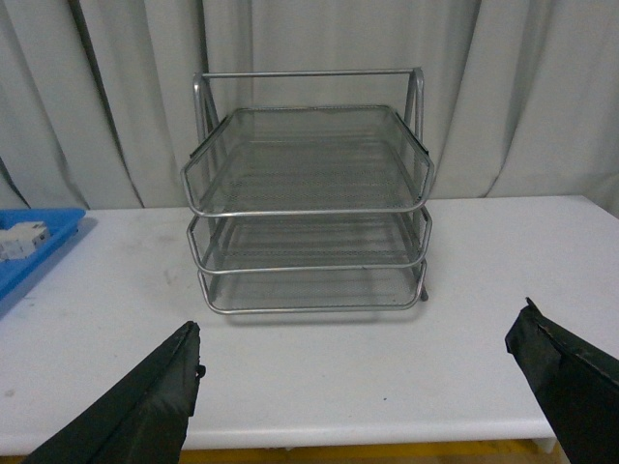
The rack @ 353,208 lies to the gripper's right.
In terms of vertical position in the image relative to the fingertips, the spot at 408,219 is further up.
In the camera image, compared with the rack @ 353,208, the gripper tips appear lower.
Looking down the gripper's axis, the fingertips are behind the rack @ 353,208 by 0.269 m.
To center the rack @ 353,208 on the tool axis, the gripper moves 0.034 m right and 0.097 m down.
